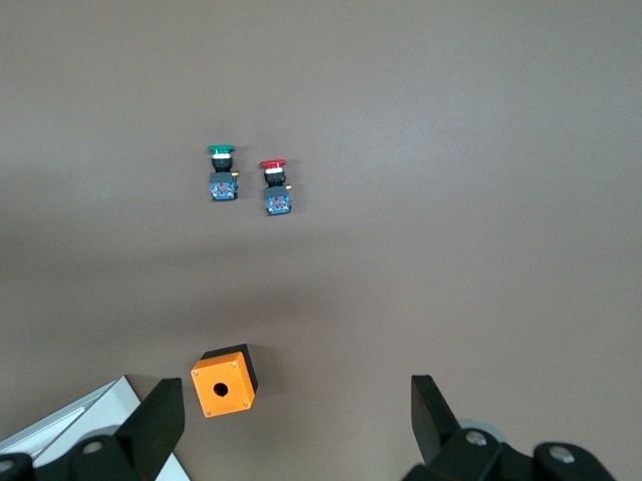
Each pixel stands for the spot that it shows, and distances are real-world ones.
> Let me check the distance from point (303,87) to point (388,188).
19.4 centimetres
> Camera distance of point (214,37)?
55.5 centimetres
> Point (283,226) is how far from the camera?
59.6 centimetres
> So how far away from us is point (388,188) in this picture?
58.4 centimetres
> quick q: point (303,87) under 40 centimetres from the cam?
no
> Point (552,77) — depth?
55.2 centimetres
